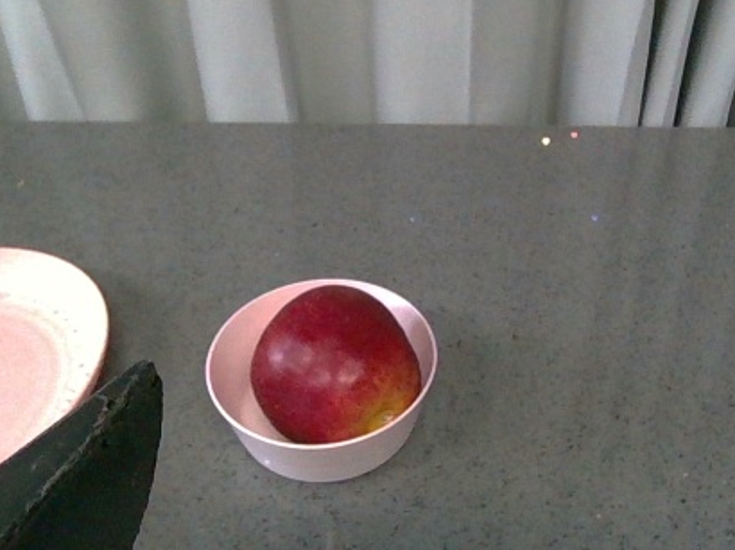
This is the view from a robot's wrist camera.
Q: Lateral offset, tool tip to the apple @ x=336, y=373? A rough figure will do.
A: 0.04 m to the left.
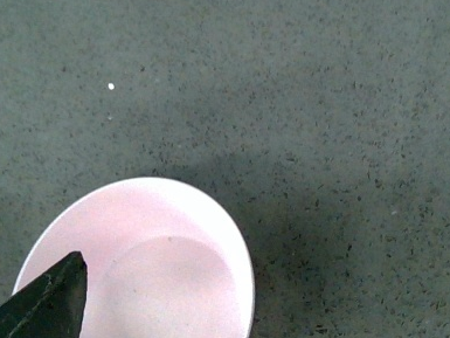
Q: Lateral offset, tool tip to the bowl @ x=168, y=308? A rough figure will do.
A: 0.05 m to the left.
